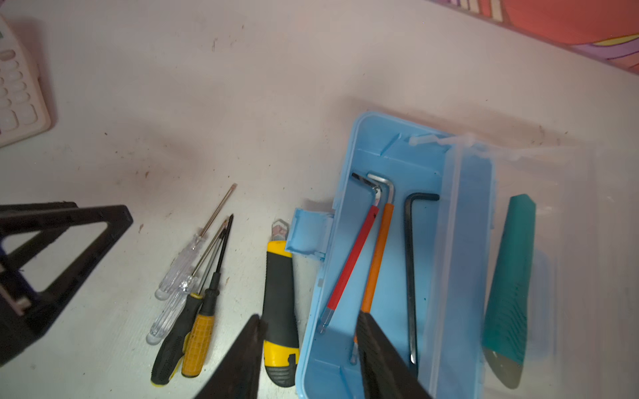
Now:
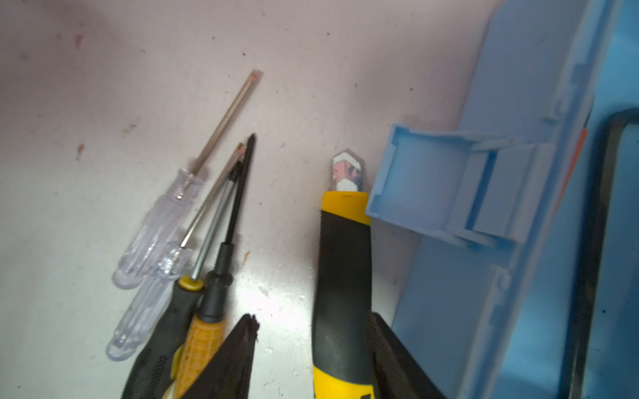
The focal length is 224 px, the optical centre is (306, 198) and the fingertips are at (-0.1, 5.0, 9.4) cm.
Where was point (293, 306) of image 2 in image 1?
[253, 308]
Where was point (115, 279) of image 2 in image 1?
[156, 294]
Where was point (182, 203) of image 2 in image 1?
[193, 251]
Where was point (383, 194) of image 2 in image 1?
[292, 240]
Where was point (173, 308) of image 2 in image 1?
[186, 309]
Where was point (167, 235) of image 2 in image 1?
[184, 270]
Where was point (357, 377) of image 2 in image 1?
[289, 344]
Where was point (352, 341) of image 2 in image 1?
[283, 324]
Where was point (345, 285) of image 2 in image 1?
[277, 293]
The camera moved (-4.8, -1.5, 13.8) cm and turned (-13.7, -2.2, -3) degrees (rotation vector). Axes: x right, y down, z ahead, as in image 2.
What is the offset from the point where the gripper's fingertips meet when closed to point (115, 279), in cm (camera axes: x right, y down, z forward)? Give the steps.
In image 1: (156, 294)
Lens distortion: small
With the camera's turn undone = (156, 294) rotated by (13.7, 2.2, 3) degrees = (174, 227)
Shift in x = 174 - 115 = 59 px
Pixels from centre = 174 - 306 = -132 px
Depth = (focal length * move right - pixels from centre * move ahead) / shift = (224 * (-4.8) - (-132) * 13.8) / 59 = (-1075.2 - (-1821.6)) / 59 = 746.4 / 59 = 12.7 cm
Right of the camera: about -10.8 cm
Down from the camera: about 4.3 cm
From the fingertips = (right, down, depth) - fingertips = (-10.8, 4.3, 12.7) - (-0.1, 5.0, 9.4) = (-10.7, -0.7, 3.3) cm
If I closed now, would that point be between the fingertips? no
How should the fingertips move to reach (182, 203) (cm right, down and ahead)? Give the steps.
In image 1: (193, 251)
Lens distortion: small
With the camera's turn undone = (193, 251) rotated by (13.7, 2.2, 3) degrees = (205, 191)
Shift in x = 205 - 182 = 23 px
Pixels from centre = 205 - 306 = -101 px
Depth = (focal length * move right - pixels from centre * move ahead) / shift = (224 * (-4.8) - (-101) * 13.8) / 23 = (-1075.2 - (-1393.8)) / 23 = 318.6 / 23 = 13.9 cm
Right of the camera = (x - centre x) * depth / focal length = (182 - 306) * 13.9 / 224 = -7.7 cm
Down from the camera = (y - centre y) * depth / focal length = (203 - 198) * 13.9 / 224 = 0.3 cm
From the fingertips = (right, down, depth) - fingertips = (-7.7, 0.3, 13.9) - (-0.1, 5.0, 9.4) = (-7.6, -4.7, 4.5) cm
If I closed now, would that point be between the fingertips? no
